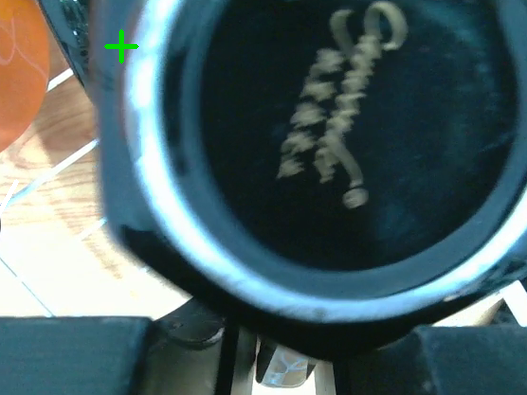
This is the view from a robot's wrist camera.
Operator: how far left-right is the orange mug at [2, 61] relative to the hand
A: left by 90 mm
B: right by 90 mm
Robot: A
